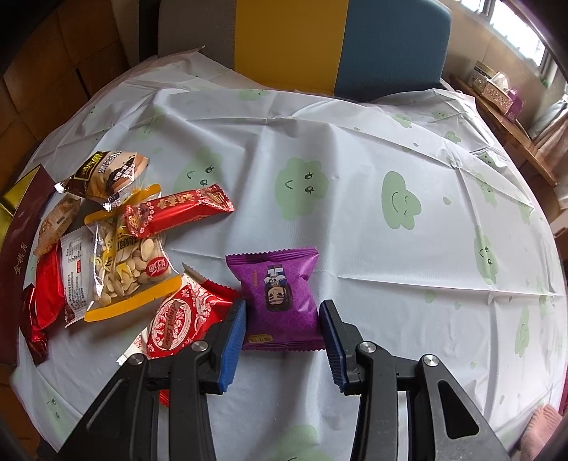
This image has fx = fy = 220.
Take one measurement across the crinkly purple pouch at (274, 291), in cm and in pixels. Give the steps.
Actual span ≈ 5.7 cm
Edges: (271, 251), (279, 350)
Apparent span = sqrt((279 - 271)^2 + (350 - 251)^2) = 99 px
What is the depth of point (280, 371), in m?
0.119
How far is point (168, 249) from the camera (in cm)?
15.0
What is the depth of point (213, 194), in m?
0.166
